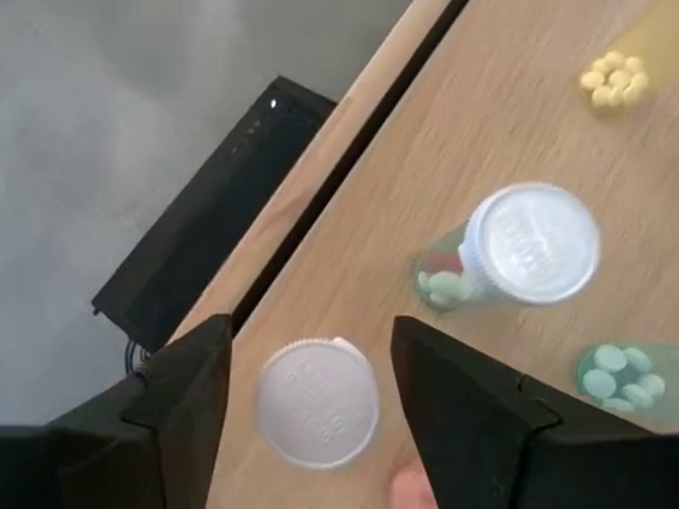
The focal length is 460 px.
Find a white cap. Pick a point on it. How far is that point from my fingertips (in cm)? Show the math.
Where the fingertips would meet: pixel (321, 338), depth ~ 11.0 cm
White cap: pixel (528, 252), depth ~ 9.4 cm
Forward = object depth - fingertip depth = 9.4 - 11.0 = -1.6 cm
Right of the fingertips ~ 4.1 cm
Down from the fingertips ~ -2.0 cm
Total distance = sqrt(forward**2 + right**2 + down**2) = sqrt((-1.6)**2 + 4.1**2 + (-2.0)**2) = 4.8 cm
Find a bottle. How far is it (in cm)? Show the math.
Location: (661, 382)
Edges: (651, 418), (653, 344)
Apparent size = sqrt((653 - 651)**2 + (418 - 344)**2) = 74 px
Actual size ~ 2.3 cm
Depth = focal length * actual size / apparent size = 460 * 2.3 / 74 = 14.3 cm
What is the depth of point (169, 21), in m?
1.224
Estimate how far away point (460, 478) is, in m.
0.076
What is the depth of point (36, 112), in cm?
120.4
